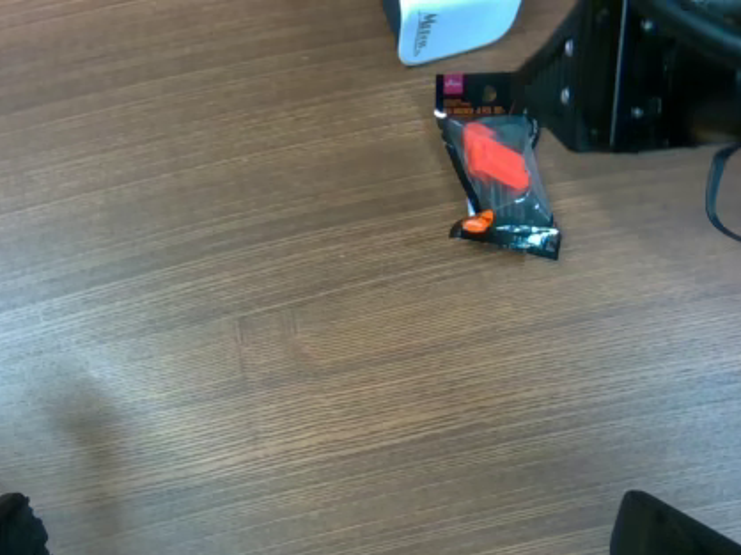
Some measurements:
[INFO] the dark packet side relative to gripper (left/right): Right.
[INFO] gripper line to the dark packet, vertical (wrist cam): Up by 12mm.
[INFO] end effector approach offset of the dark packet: 343mm.
